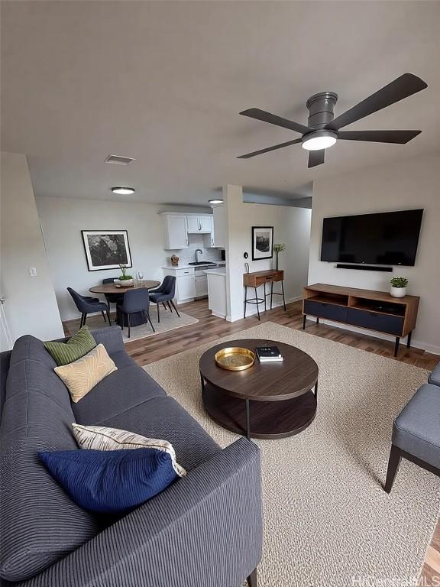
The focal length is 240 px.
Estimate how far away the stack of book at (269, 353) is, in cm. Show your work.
Edge pixels: (256, 355), (281, 354)
Physical size ≈ 21.7 cm
Apparent size = √((281 − 256)² + (355 − 354)²) = 25 px
Distance from the camera = focal length × physical size ÷ apparent size = 240 × 21.7 ÷ 25 = 208.3 cm
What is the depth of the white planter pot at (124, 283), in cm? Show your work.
Edge pixels: (114, 283), (134, 282)
Physical size ≈ 36.8 cm
Apparent size = √((134 − 114)² + (283 − 282)²) = 20 px
Distance from the camera = focal length × physical size ÷ apparent size = 240 × 36.8 ÷ 20 = 441.6 cm
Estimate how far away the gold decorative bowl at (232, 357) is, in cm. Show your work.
Edge pixels: (214, 359), (255, 359)
Physical size ≈ 36.1 cm
Apparent size = 255 − 214 = 41 px
Distance from the camera = focal length × physical size ÷ apparent size = 240 × 36.1 ÷ 41 = 211.3 cm
